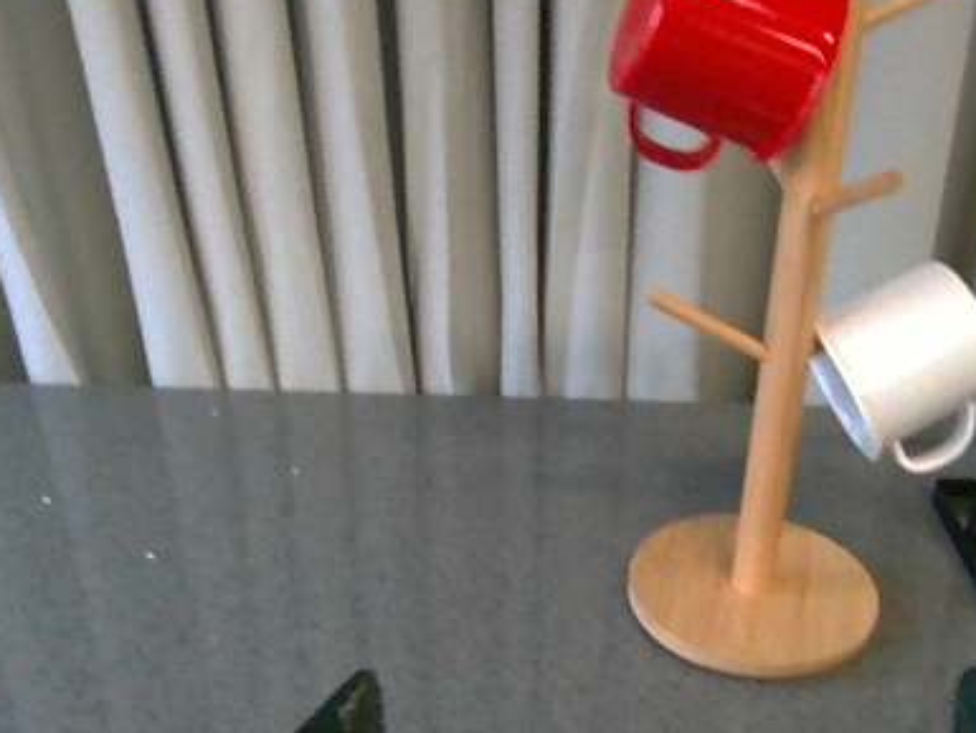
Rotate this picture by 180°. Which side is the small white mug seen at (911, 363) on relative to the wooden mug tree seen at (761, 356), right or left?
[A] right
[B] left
[B]
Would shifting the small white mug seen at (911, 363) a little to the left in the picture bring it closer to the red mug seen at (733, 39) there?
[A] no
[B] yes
[B]
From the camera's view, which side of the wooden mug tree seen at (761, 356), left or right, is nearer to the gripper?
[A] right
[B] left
[B]
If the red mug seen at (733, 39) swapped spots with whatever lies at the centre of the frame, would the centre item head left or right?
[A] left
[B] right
[B]
